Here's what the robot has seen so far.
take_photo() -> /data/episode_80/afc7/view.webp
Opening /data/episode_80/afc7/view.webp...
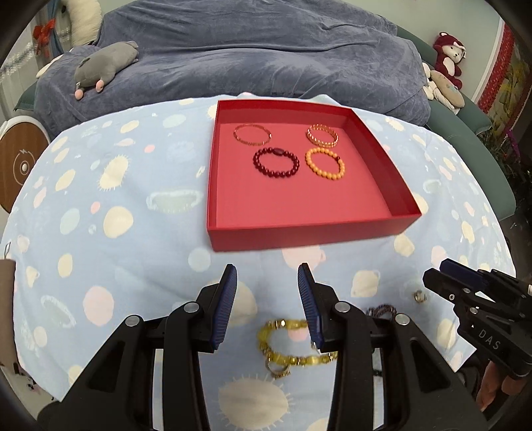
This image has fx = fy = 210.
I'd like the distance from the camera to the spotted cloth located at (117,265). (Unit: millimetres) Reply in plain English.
In camera coordinates, the spotted cloth located at (117,265) has a depth of 176 millimeters.
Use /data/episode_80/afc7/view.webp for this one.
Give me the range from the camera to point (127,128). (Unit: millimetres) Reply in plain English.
Measured from the camera, point (127,128) is 311 millimeters away.
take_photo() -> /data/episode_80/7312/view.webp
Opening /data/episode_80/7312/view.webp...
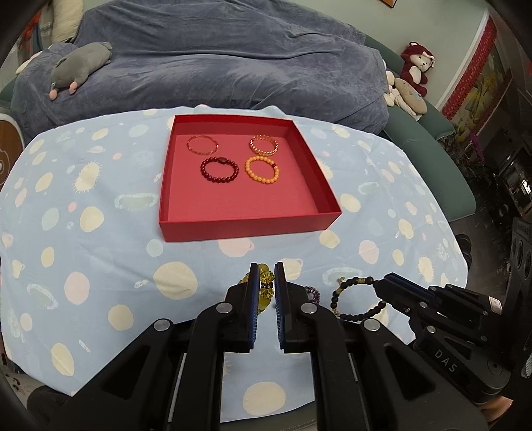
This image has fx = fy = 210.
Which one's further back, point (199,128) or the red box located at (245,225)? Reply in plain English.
Of point (199,128) and the red box located at (245,225), the more distant from the viewpoint is point (199,128).
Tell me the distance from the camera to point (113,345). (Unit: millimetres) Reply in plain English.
The z-distance from the camera to point (113,345) is 148 millimeters.
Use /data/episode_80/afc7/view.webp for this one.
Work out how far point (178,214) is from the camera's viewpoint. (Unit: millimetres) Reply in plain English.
The picture puts point (178,214) at a depth of 220 millimeters.
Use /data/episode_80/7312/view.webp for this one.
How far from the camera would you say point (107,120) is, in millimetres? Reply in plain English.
The range from the camera to point (107,120) is 343 millimeters.
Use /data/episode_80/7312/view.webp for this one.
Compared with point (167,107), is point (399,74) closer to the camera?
Nope.
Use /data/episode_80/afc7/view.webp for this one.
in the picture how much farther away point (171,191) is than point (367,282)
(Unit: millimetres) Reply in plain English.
The range offset of point (171,191) beyond point (367,282) is 39 millimeters.
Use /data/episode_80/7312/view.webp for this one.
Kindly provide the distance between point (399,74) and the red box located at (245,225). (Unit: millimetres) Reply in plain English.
In the real scene, point (399,74) and the red box located at (245,225) are separated by 2316 millimeters, point to point.
